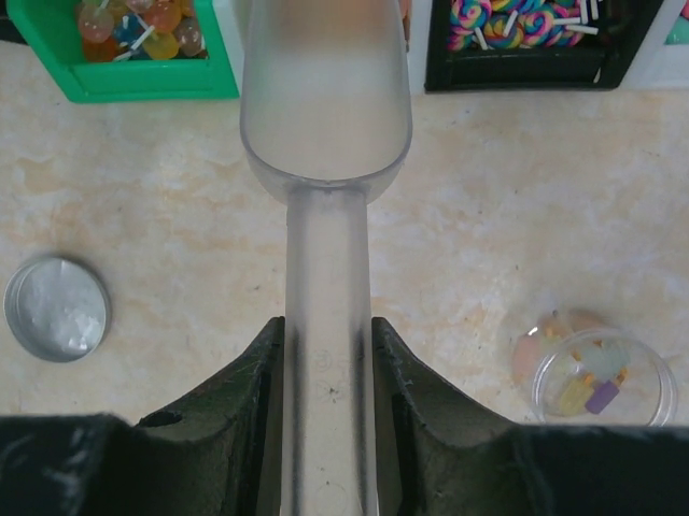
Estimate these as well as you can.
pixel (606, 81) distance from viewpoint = 28.5 centimeters.
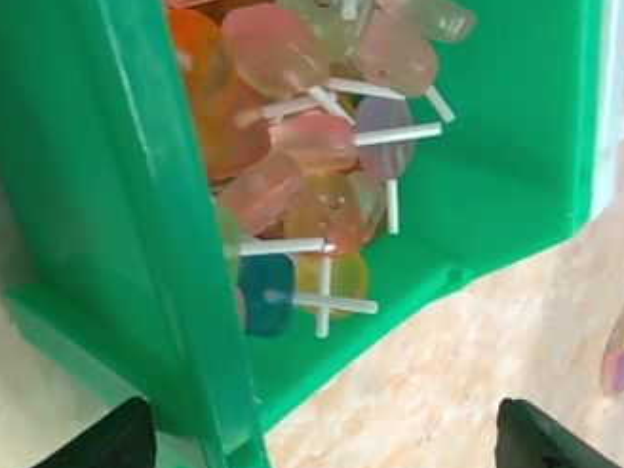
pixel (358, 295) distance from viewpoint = 21.8 centimeters.
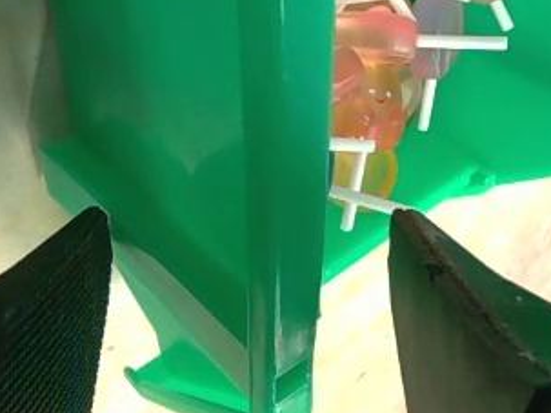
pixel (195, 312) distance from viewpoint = 14.4 centimeters.
